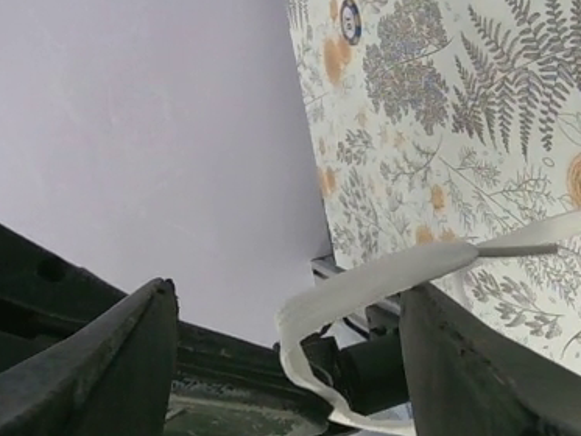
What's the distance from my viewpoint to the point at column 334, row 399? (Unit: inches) The point at column 334, row 399 sits about 6.5in away.
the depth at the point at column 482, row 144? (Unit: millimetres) Approximately 430mm.
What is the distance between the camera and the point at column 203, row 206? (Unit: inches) 33.8in or so.
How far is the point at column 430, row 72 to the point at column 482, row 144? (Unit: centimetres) Just about 7.5cm.
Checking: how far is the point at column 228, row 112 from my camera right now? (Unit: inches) I'd say 33.6in.
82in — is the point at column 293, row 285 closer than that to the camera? Yes
